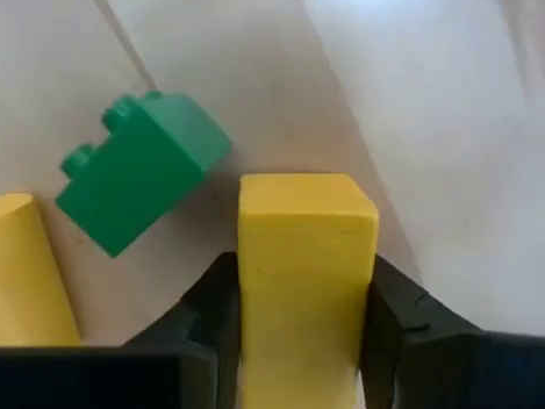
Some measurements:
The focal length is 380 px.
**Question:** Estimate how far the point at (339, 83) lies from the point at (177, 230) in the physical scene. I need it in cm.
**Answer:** 6.4cm.

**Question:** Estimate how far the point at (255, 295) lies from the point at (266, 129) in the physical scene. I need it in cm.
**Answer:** 4.6cm.

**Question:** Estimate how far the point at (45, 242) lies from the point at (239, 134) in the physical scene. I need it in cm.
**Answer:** 7.1cm.

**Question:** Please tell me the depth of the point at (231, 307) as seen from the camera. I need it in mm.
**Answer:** 77mm.

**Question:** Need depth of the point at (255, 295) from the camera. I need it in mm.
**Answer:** 83mm.

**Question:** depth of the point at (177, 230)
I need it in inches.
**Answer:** 4.6in.

